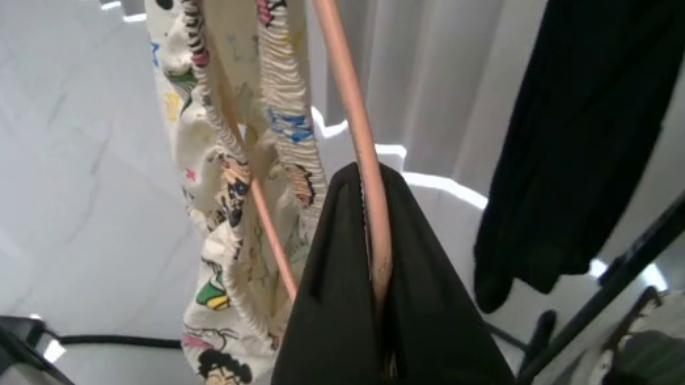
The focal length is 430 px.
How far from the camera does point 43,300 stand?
3.572 ft

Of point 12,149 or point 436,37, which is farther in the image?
point 12,149

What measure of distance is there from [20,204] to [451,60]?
1.369 m

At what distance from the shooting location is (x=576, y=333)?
2.571 ft

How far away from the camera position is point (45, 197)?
4.273ft

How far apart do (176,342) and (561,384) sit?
2.816ft

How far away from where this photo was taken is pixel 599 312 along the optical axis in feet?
2.344

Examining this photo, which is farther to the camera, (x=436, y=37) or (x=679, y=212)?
(x=436, y=37)

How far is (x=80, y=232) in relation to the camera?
4.028ft

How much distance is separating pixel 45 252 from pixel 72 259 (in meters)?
0.092

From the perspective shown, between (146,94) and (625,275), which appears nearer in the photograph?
(625,275)

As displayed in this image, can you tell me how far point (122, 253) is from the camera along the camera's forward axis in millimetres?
1196

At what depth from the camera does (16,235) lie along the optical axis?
1.208 m

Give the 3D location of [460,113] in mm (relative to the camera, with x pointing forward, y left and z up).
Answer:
(1201, -332, 225)

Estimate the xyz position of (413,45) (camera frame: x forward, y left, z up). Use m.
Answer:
(1.170, -0.195, 0.411)

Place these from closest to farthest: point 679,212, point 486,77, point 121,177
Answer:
point 679,212 < point 486,77 < point 121,177

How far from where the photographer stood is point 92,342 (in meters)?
1.027

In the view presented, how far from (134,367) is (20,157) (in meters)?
0.912

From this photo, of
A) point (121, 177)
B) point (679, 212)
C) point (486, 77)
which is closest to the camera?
point (679, 212)

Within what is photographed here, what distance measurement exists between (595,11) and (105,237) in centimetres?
128.9

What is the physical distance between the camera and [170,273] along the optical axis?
1.167m

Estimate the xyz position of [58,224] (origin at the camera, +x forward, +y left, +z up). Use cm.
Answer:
(124.1, 86.7, -9.8)

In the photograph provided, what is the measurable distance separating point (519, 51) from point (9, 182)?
5.169 ft
